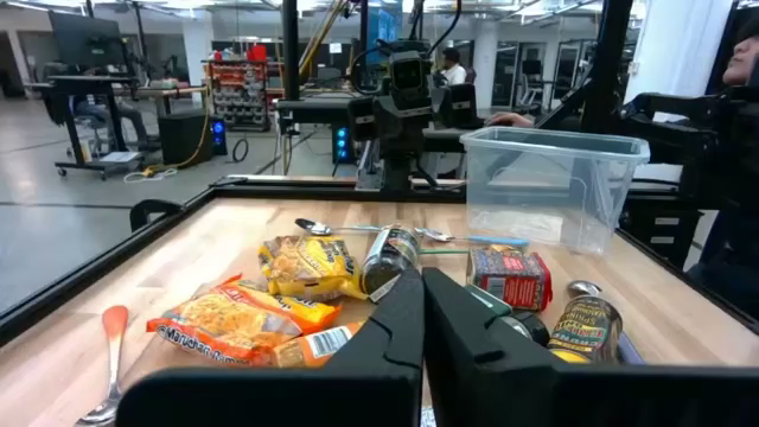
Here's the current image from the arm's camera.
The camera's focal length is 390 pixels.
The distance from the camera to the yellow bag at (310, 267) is 41.1 centimeters.
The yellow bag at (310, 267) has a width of 10.6 centimeters.
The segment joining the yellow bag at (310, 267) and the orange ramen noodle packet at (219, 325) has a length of 11.0 centimeters.
